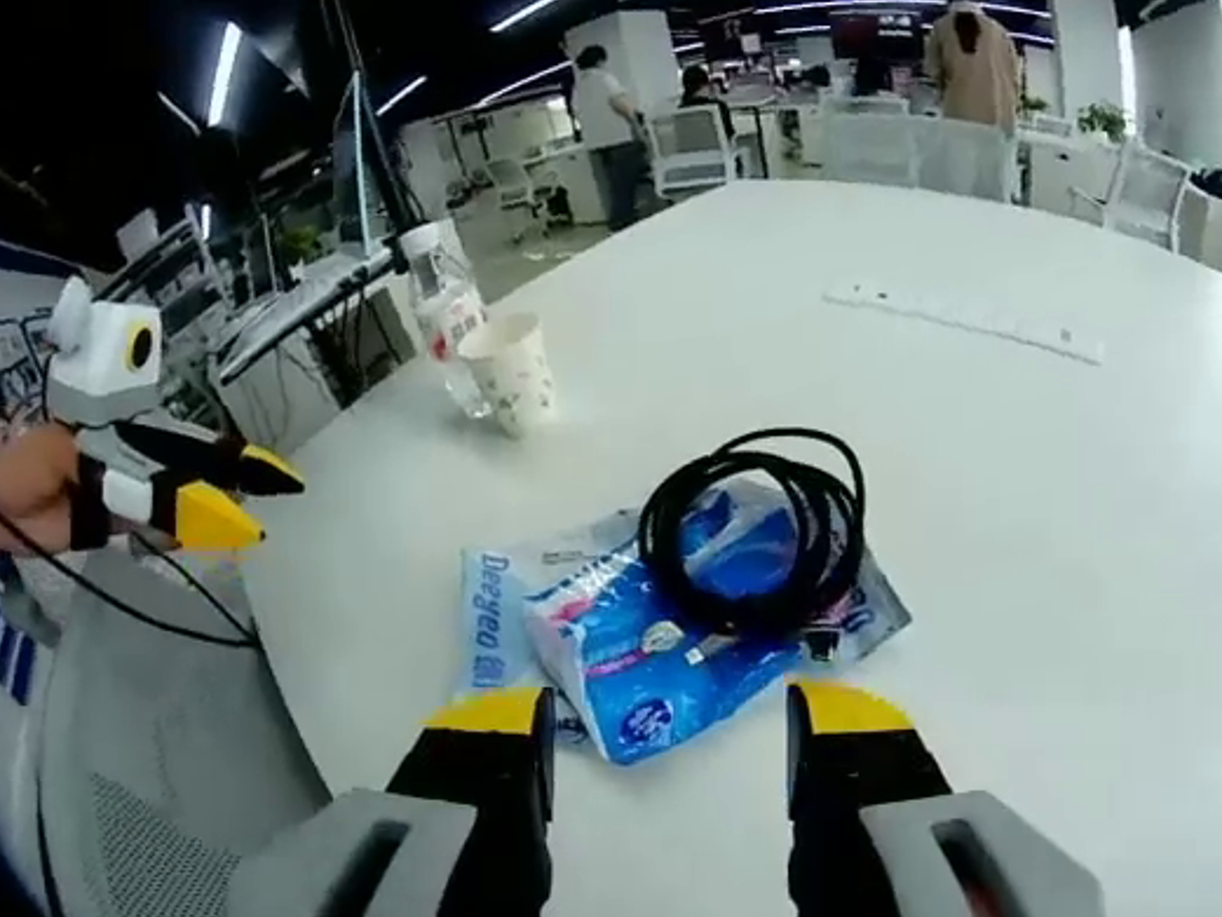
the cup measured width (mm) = 55
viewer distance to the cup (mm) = 357
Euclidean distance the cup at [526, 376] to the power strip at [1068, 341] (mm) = 487
